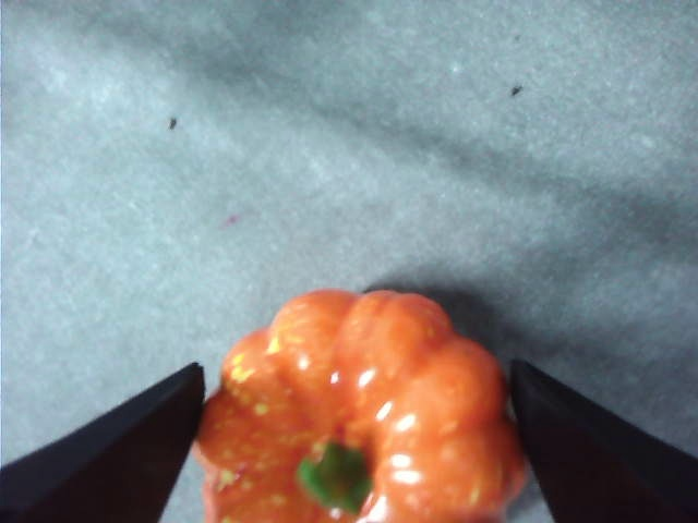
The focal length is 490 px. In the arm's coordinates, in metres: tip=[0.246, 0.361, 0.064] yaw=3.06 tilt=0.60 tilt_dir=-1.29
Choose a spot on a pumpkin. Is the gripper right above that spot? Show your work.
Pumpkin: at (360, 414)
Going straight down, the gripper lands at: (361, 377)
Gap right in the picture ≈ 0.005 m
Gap up in the picture ≈ -0.006 m
Picture right, in the arm's axes = (cos(yaw), sin(yaw)) = (cos(3.06), sin(3.06)) = (-0.997, 0.082)
Picture up, in the arm's axes = (-sin(yaw), cos(yaw)) = (-0.082, -0.997)
Move = gap right × picture right + gap up × picture up = 0.005 × (-0.997, 0.082) + (-0.006) × (-0.082, -0.997) = (-0.004, 0.006) m
Target = tip + move = (0.246, 0.361) + (-0.004, 0.006) = (0.242, 0.367) m
Length of the move = √((-0.004)² + 0.006²) = 0.007 m
Lined up (within 0.02 m)? 0.007 < 0.02, so yes
